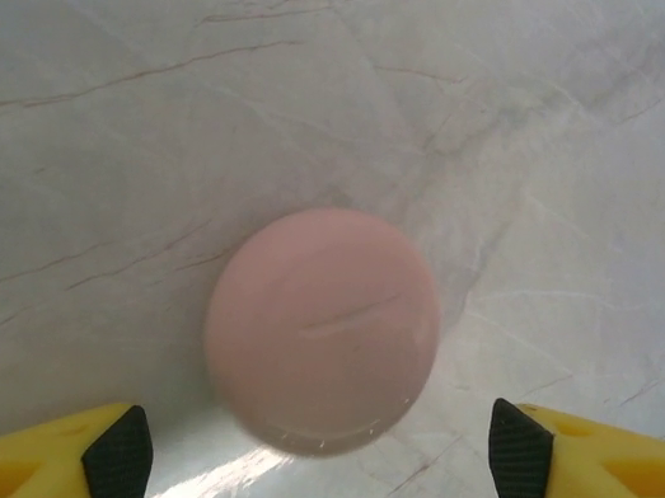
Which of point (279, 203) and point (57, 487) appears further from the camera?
point (279, 203)

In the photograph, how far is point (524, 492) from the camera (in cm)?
8.0

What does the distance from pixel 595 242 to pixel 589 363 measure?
40 mm

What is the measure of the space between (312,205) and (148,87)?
4.0 cm

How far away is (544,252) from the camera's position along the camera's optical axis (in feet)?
0.49

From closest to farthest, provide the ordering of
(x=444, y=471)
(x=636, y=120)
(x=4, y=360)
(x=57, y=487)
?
1. (x=57, y=487)
2. (x=4, y=360)
3. (x=444, y=471)
4. (x=636, y=120)

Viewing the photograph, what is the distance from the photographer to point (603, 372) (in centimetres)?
17.1

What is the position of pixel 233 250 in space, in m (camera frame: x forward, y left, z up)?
(0.101, 0.020, 0.000)

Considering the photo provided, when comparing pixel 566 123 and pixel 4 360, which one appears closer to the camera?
pixel 4 360

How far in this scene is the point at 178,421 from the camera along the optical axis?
9.8 centimetres

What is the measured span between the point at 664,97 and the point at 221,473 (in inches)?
7.36

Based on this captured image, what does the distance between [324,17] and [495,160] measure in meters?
0.06

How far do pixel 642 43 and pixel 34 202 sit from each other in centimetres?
18.6

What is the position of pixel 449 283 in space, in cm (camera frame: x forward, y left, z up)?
(13.1, -3.0, -0.9)

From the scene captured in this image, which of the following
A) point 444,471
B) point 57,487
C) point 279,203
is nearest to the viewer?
point 57,487

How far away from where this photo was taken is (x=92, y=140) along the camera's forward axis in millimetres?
86

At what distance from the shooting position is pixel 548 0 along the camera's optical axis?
142mm

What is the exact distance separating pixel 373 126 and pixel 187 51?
0.04 m

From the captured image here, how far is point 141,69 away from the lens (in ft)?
0.29

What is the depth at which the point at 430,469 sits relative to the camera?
0.13 meters

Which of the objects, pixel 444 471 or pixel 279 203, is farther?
pixel 444 471

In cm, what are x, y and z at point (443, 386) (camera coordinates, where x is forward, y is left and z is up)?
(13.3, -2.9, -3.6)

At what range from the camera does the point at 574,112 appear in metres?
0.15
